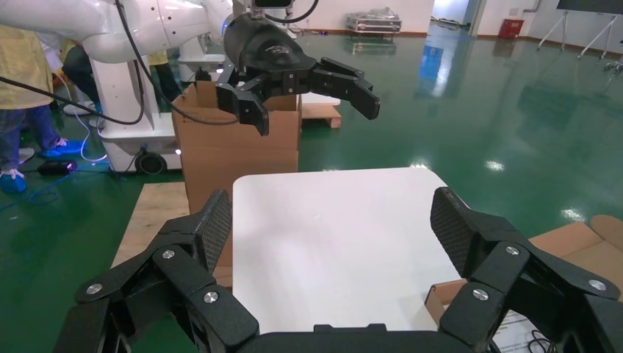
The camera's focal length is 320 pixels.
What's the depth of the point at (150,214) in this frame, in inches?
81.8 in
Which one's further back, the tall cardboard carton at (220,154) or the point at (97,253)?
the point at (97,253)
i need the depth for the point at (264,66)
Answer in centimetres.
32.9 cm
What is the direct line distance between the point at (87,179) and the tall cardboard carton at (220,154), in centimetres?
188.8 cm
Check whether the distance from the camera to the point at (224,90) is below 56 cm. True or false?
true
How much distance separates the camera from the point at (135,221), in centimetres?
201.1 cm
